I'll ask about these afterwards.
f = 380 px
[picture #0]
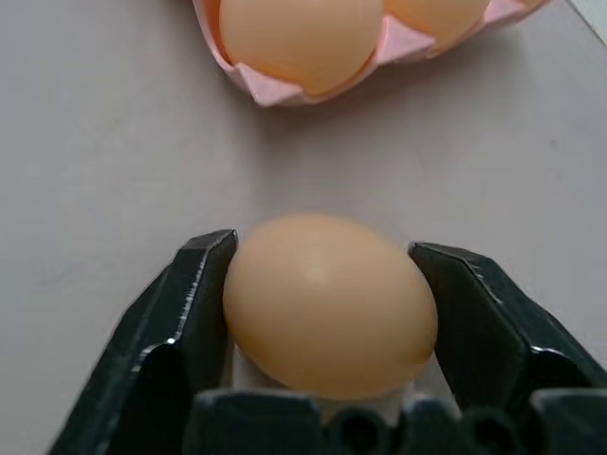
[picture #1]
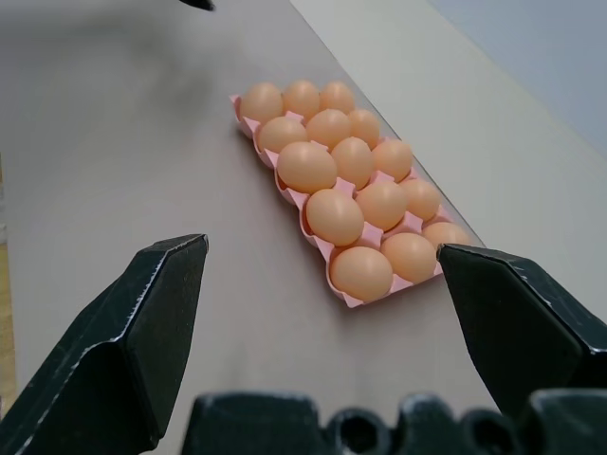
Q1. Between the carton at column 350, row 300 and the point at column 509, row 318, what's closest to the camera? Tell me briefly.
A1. The point at column 509, row 318, by the look of it.

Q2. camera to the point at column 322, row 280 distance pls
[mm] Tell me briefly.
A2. Its depth is about 283 millimeters.

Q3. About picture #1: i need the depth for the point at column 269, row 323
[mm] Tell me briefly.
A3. The depth is 245 millimeters.

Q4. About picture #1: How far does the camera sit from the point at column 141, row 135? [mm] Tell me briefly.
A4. The depth is 319 millimeters.

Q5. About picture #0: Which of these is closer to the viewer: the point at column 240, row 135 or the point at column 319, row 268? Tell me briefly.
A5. The point at column 319, row 268 is nearer.

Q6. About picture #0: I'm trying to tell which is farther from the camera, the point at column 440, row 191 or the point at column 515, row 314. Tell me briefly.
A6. The point at column 440, row 191.

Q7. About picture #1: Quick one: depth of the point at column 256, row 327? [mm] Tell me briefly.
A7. About 241 millimeters.

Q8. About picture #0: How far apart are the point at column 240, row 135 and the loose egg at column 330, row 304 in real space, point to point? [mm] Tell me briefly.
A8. Around 64 millimeters.

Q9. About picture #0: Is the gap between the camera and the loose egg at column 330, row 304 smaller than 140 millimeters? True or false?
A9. True

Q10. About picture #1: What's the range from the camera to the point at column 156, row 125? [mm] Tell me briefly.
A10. It's about 332 millimeters away.

